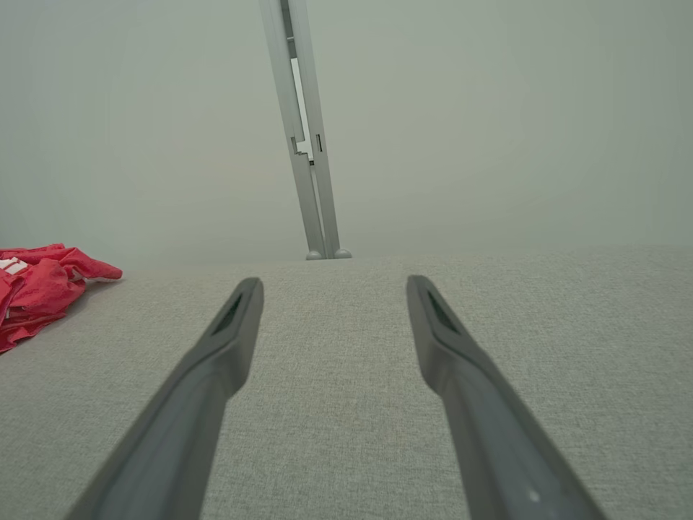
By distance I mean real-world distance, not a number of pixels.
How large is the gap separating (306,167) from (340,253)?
0.212 meters

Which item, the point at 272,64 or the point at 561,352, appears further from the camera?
the point at 272,64

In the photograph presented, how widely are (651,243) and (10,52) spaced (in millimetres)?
1432

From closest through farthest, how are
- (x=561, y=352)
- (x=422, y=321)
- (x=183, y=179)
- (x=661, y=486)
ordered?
1. (x=422, y=321)
2. (x=661, y=486)
3. (x=561, y=352)
4. (x=183, y=179)

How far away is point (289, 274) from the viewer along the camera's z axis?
475 millimetres

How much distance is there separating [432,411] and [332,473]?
81 millimetres

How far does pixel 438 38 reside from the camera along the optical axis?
628 millimetres

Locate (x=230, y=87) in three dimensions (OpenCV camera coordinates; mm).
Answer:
(-235, -351, 705)

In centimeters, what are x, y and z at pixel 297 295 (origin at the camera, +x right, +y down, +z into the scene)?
(-5.7, 4.2, 41.4)

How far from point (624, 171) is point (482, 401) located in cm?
81.3

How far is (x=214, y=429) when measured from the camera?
7.1 cm

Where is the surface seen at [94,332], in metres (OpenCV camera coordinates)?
(-0.295, 0.085, 0.395)

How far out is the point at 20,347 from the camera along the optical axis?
38.9 centimetres

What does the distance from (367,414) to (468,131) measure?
600mm

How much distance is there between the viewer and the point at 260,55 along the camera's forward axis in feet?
2.212

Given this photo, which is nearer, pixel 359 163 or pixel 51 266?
pixel 51 266

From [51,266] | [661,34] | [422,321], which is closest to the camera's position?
[422,321]

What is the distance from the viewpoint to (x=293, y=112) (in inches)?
28.20

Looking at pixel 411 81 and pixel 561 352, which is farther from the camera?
pixel 411 81

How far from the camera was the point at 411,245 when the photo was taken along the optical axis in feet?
2.666

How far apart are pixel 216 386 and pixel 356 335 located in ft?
0.875

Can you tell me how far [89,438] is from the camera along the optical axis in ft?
0.866

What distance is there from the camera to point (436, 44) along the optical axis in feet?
2.074
